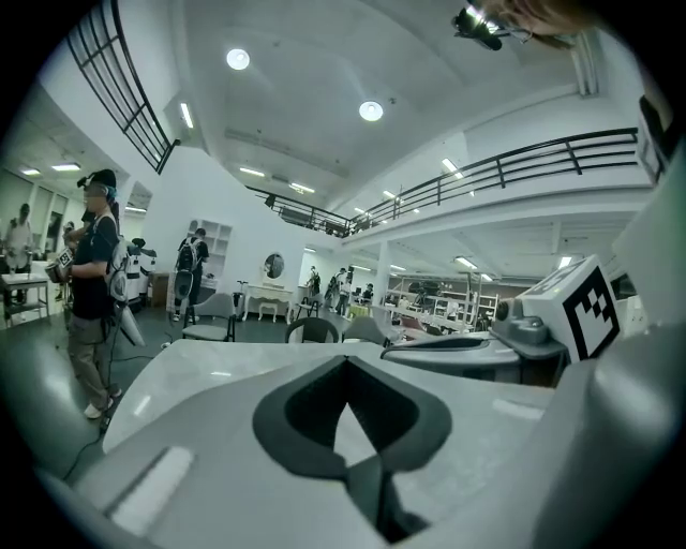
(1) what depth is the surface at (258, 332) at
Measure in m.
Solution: 2.515
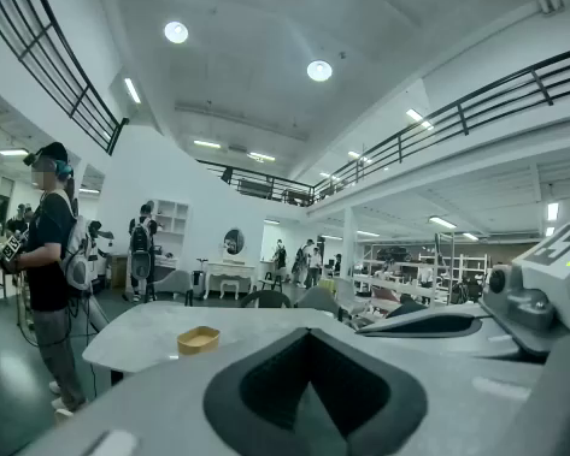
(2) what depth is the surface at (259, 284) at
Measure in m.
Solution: 4.126
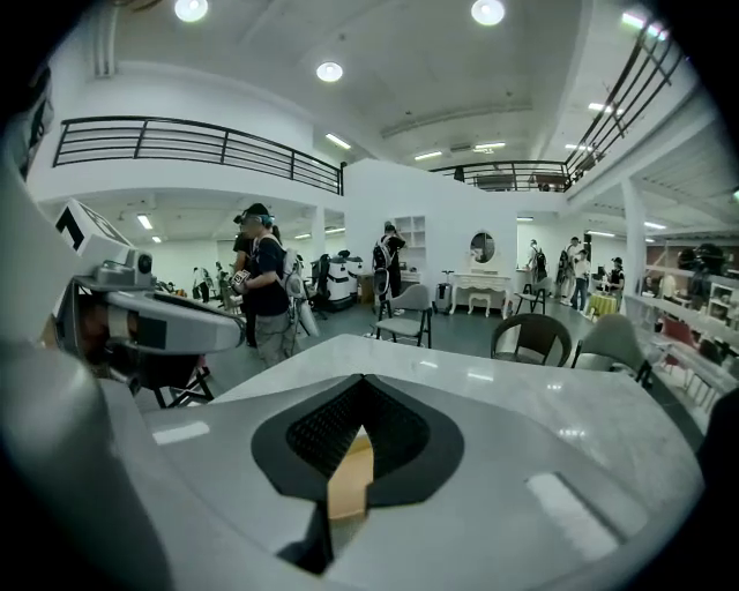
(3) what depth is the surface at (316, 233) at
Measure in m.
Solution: 3.810
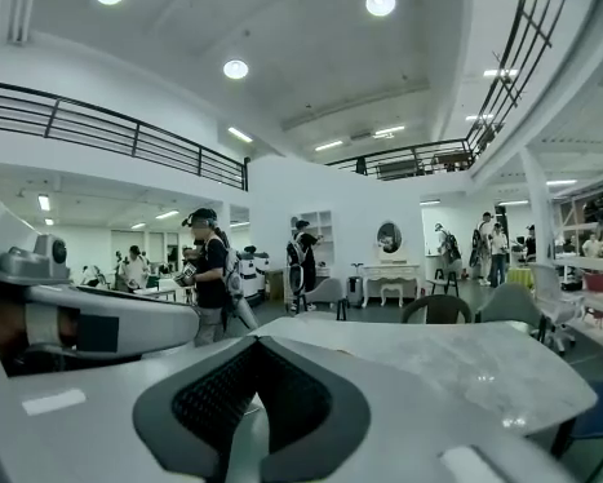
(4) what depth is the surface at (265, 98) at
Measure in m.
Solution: 5.146
